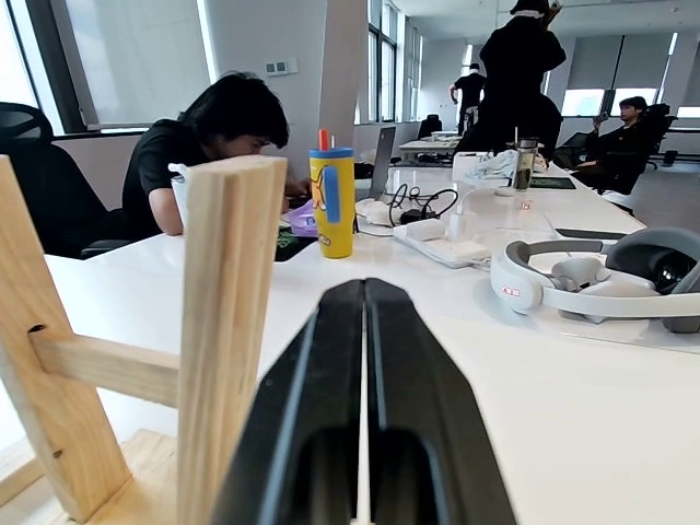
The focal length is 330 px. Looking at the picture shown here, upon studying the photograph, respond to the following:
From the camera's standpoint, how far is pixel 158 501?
21.2cm

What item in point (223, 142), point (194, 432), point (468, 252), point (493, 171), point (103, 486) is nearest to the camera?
point (194, 432)

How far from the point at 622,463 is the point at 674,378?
14.4cm

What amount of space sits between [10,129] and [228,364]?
4.694ft

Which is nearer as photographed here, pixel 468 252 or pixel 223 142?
pixel 468 252

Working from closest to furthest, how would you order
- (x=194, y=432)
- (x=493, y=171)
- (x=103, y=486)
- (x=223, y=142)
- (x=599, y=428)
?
1. (x=194, y=432)
2. (x=103, y=486)
3. (x=599, y=428)
4. (x=223, y=142)
5. (x=493, y=171)

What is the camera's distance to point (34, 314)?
0.602 ft

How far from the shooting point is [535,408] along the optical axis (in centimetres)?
30.5

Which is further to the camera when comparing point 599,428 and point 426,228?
point 426,228

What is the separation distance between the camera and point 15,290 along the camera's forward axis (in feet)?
0.579

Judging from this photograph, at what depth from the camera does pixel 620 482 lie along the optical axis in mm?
238

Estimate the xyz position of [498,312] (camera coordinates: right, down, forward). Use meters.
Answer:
(0.198, 0.047, 0.462)

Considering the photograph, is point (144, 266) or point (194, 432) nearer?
point (194, 432)

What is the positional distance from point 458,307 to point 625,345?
191 millimetres

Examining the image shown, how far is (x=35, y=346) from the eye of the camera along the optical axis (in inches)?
7.13

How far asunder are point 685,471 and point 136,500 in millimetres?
389

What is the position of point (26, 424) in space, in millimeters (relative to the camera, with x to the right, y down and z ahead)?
(-186, 83, 185)

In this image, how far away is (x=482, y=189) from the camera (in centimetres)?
127.7

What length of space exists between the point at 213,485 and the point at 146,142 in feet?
3.347

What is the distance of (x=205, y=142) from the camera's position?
101.0cm

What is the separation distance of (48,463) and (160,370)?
11.1 centimetres

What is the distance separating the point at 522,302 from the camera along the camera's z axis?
421 mm

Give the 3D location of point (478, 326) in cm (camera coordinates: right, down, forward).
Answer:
(15.8, 6.2, 42.8)
